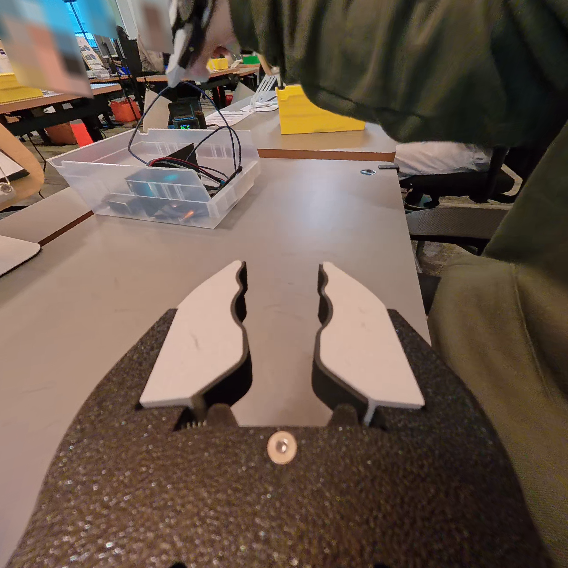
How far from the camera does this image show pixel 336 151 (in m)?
0.62

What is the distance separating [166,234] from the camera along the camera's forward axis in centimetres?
40.5

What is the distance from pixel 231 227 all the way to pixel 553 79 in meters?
0.40

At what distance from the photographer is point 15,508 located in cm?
16.4

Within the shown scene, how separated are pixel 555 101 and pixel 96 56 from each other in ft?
19.98

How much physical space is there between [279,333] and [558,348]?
22.3 cm

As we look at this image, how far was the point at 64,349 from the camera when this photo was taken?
0.25m

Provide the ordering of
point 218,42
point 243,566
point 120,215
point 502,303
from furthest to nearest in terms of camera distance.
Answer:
point 120,215 → point 218,42 → point 502,303 → point 243,566

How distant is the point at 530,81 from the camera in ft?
0.75

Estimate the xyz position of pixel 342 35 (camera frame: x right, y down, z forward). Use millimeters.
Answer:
(64, -275, 263)

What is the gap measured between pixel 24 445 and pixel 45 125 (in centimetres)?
205.6

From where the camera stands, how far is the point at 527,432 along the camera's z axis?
6.46 inches

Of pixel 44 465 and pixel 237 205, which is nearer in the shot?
pixel 44 465

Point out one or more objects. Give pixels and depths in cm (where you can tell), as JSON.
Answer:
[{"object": "green sleeve", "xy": [399, 61], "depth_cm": 25.6}, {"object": "clear bin", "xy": [101, 181]}]

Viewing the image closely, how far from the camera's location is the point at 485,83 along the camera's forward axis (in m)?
0.24

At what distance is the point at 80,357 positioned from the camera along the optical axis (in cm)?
24.5

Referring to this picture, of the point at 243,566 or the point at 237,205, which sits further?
the point at 237,205

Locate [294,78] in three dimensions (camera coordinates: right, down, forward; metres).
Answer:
(0.015, -0.289, 0.335)
